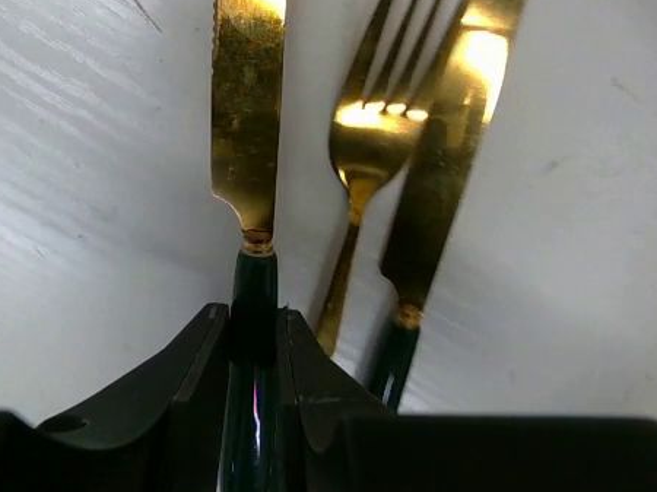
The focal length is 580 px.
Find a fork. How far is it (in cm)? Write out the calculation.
Pixel: (377, 126)
Edge pixels: (330, 138), (403, 164)
Apparent size = √((403 − 330)² + (164 − 138)²) = 77 px
Real size ≈ 2.1 cm
Depth = focal length × real size / apparent size = 580 × 2.1 / 77 = 15.8 cm
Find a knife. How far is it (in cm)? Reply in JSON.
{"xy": [457, 100], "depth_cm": 14.8}
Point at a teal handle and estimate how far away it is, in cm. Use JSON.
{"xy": [247, 453], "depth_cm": 15.6}
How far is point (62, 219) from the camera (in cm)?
15.2
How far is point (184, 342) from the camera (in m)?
0.11
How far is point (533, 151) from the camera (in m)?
0.16
